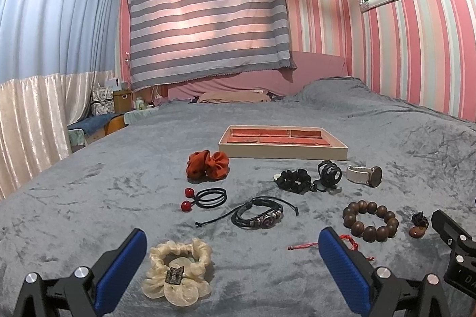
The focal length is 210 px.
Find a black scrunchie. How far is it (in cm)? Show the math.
Pixel: (299, 176)
Endpoints: (275, 181), (310, 181)
Span in pixels = 310 - 275 = 35 px
Real span ≈ 6.2 cm
Distance = focal length × real span / span in pixels = 210 × 6.2 / 35 = 37.2 cm
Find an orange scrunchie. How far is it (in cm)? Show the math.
Pixel: (201, 164)
Endpoints: (207, 150), (207, 177)
Span in pixels = 177 - 150 = 27 px
Real span ≈ 5.0 cm
Distance = focal length × real span / span in pixels = 210 × 5.0 / 27 = 38.9 cm
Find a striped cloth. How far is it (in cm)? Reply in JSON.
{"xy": [209, 9], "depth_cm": 169.2}
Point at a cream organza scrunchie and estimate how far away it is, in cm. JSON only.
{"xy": [192, 288], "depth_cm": 16.3}
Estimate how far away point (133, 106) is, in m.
2.230
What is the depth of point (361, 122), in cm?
81.6
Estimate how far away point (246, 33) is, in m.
1.798
